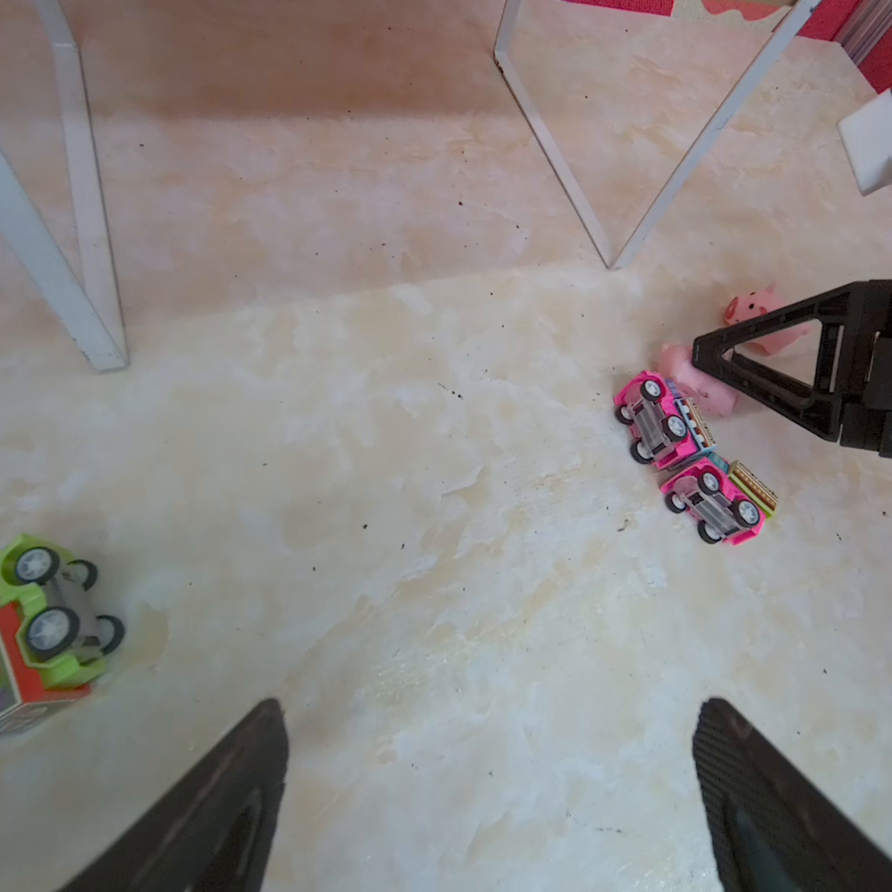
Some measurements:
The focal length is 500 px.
fingertips to the overturned green truck seen at (x=23, y=625), forward component along the tool axis only? Tell me briefly.
The overturned green truck seen at (x=23, y=625) is 5.1 centimetres ahead.
Does the overturned green truck seen at (x=23, y=625) appear on the left or right relative to the tool tip? Tell me briefly.
Should be left.
